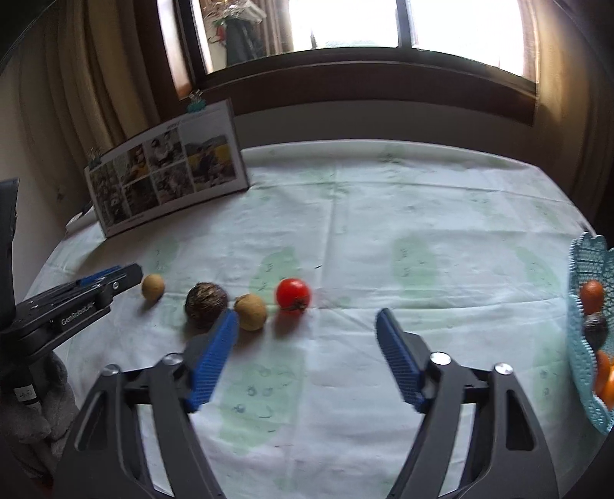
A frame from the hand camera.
(1) Find the depth of the tan round fruit @ (153, 285).
Solution: Roughly 196 millimetres
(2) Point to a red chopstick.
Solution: Red chopstick not visible
(3) Distance from camera: which is greater, the photo board @ (169, 169) or the spot at pixel (442, 322)?
Solution: The photo board @ (169, 169)
(4) Where in the image can you see a red tomato?
Solution: (292, 293)
(5) Given 70 millimetres, is the dark brown wrinkled fruit @ (205, 304) nearer the camera than that? Reply YES or NO.
Solution: NO
